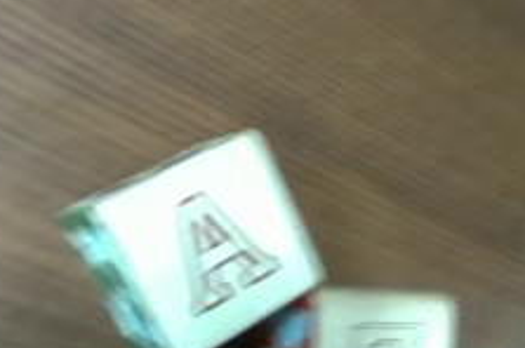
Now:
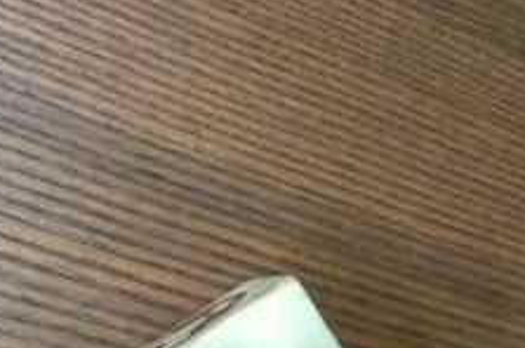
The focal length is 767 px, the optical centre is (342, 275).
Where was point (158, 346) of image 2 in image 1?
[131, 178]
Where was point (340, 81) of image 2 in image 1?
out of view
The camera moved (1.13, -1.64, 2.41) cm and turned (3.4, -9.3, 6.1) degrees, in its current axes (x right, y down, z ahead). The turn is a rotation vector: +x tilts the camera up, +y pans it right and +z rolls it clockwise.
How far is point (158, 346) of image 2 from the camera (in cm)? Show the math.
Match in image 1: (131, 178)
Lens distortion: small
Corrected for the turn = (131, 178) rotated by (-3.4, 9.3, -6.1) degrees = (254, 242)
Shift in y = 242 - 346 = -104 px
Pixels from centre = 242 - 275 = -33 px
Depth = (focal length × move down - pixels from centre × move ahead) / shift = (767 × (-1.64) - (-33) × 2.41) / (-104) = (-1257.88 - (-79.53)) / (-104) = -1178.35 / (-104) = 11.3 cm
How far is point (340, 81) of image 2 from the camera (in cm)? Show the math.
Match in image 1: out of view, so can't triangulate
Depth by eye ≈ 14.3 cm
